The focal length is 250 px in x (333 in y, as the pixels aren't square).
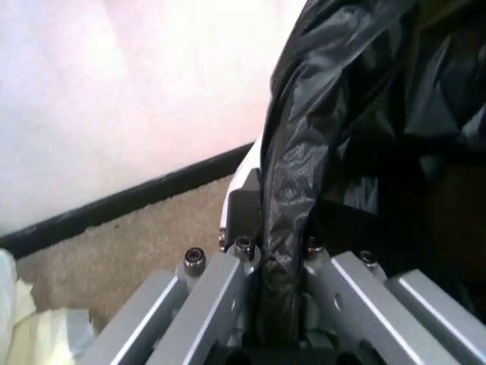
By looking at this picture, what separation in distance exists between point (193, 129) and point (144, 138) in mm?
94

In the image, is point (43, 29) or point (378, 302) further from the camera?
point (43, 29)

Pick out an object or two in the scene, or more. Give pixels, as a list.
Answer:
- garbage bag [304, 182]

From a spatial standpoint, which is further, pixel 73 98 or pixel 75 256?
pixel 75 256

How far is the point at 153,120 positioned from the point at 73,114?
12.3 centimetres

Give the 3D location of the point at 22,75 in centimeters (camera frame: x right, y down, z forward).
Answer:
(-29.9, -11.2, 32.9)

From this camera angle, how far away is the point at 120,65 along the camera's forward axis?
37.0cm

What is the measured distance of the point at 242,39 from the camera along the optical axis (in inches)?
16.57

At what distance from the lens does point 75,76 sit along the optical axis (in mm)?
355

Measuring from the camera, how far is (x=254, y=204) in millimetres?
117

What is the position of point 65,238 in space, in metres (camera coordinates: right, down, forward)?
(-0.363, 0.084, 0.498)

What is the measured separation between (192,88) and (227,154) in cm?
15.0

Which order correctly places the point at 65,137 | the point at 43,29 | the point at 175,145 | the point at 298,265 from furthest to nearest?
the point at 175,145, the point at 65,137, the point at 43,29, the point at 298,265

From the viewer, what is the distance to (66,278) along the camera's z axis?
46.0cm

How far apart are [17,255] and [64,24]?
0.367m

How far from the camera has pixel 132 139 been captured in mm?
448

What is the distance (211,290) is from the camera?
0.074m

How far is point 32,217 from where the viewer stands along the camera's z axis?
1.500 ft
